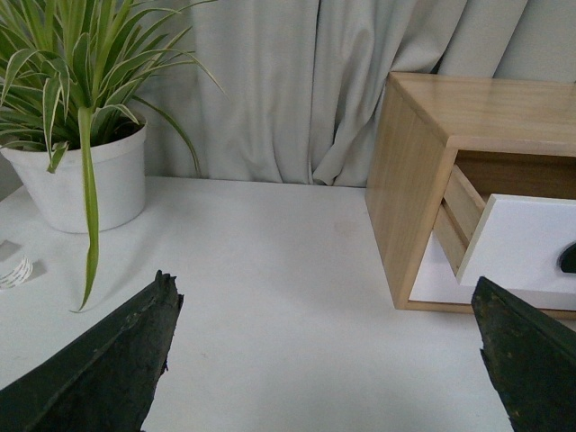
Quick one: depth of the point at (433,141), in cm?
34 centimetres.

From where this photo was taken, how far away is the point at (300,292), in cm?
44 centimetres.

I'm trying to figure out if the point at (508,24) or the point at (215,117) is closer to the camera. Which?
The point at (508,24).

